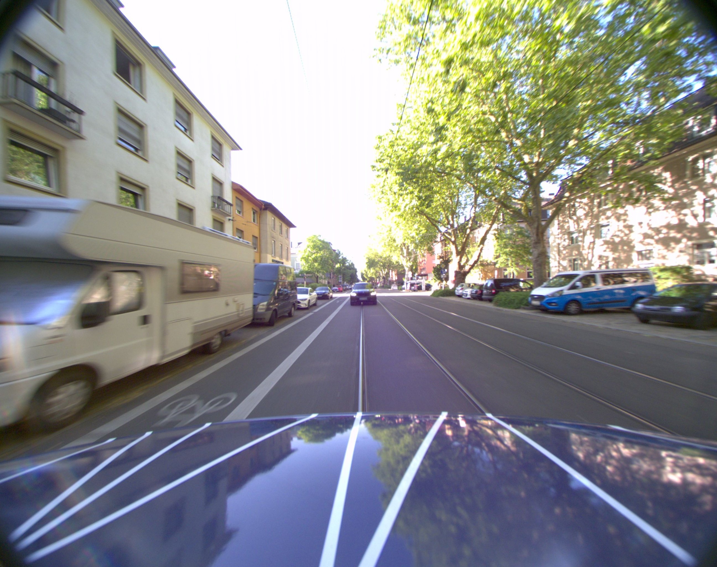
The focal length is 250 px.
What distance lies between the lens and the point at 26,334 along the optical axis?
9.35 feet

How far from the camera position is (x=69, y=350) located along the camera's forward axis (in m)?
3.01

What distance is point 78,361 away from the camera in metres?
3.12

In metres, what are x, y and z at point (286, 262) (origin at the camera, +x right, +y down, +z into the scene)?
(-9.73, -3.13, 33.39)

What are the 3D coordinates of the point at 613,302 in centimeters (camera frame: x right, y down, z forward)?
(1131, 72, 1122)

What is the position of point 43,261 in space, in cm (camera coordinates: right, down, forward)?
(-341, -27, 271)

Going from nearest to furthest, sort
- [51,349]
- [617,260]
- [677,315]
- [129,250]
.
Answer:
[51,349] → [129,250] → [677,315] → [617,260]

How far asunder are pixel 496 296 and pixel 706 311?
30.4 ft

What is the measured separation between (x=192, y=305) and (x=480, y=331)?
8351 millimetres

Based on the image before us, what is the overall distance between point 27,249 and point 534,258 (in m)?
18.9

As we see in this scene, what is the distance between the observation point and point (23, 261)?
8.93 ft

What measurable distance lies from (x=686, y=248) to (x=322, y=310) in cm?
2525

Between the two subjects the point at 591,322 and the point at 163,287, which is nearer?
the point at 163,287

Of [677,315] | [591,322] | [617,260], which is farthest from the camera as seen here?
[617,260]

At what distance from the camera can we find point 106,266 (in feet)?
10.8

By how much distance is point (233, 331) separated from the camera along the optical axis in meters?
6.85

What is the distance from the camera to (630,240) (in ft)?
68.7

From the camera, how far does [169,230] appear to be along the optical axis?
14.3 feet

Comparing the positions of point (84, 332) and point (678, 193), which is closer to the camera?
point (84, 332)

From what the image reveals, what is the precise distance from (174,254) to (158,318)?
1.14 meters

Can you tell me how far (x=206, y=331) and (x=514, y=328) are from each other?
962 centimetres

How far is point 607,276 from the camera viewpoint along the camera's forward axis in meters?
11.3

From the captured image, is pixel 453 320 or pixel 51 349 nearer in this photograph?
pixel 51 349
